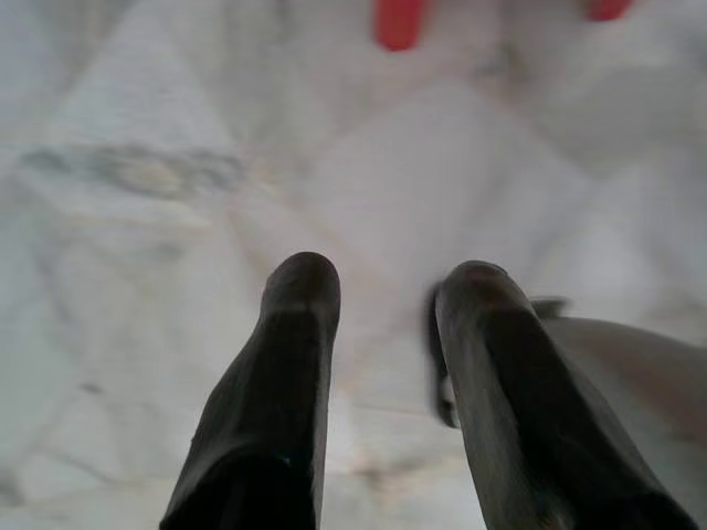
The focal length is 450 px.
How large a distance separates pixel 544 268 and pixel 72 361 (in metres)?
0.779

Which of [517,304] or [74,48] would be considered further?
[74,48]

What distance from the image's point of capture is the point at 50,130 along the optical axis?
30.67 inches

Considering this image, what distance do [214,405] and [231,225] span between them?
628mm

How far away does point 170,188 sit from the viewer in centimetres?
68.2

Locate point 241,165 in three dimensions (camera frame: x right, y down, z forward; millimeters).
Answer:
(-168, -146, 662)

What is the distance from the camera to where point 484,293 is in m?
0.083

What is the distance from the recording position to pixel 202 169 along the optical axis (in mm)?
671

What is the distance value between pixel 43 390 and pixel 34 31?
0.654 meters

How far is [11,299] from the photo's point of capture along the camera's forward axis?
2.597 ft

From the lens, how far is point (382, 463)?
2.067ft

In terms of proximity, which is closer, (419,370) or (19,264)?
(419,370)

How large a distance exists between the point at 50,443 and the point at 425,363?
670 millimetres

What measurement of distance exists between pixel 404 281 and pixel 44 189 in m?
0.639

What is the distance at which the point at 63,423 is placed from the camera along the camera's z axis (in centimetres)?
77.0

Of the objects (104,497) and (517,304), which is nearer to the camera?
(517,304)

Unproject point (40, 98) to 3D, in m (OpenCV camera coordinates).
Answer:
(-0.564, -0.296, 0.798)

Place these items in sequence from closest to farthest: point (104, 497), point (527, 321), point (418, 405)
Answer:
1. point (527, 321)
2. point (418, 405)
3. point (104, 497)

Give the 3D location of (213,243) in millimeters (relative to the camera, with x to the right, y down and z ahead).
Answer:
(-211, -30, 668)

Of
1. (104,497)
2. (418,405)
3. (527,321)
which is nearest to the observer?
(527,321)

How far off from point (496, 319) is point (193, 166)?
0.675 meters

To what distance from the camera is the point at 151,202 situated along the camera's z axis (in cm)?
69.0

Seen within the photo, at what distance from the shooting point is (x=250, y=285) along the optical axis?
2.167 ft
